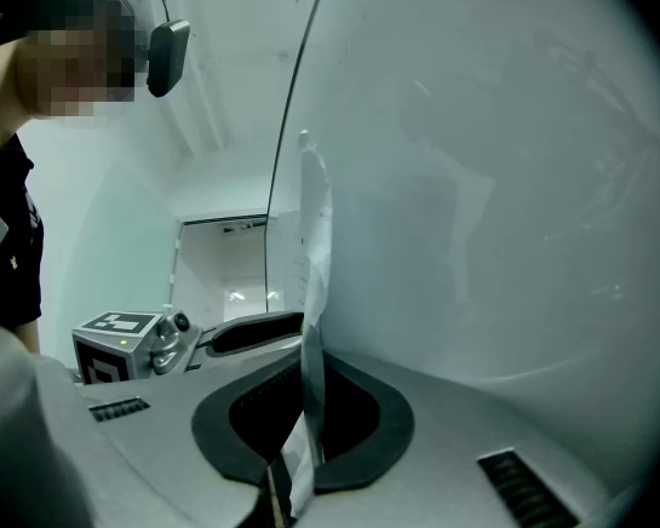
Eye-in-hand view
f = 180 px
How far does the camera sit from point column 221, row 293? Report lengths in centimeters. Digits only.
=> 280.9
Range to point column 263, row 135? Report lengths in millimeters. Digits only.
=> 1924
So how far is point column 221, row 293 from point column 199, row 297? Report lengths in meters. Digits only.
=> 0.672
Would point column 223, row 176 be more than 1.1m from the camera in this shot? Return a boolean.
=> True
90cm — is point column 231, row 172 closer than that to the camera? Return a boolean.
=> False
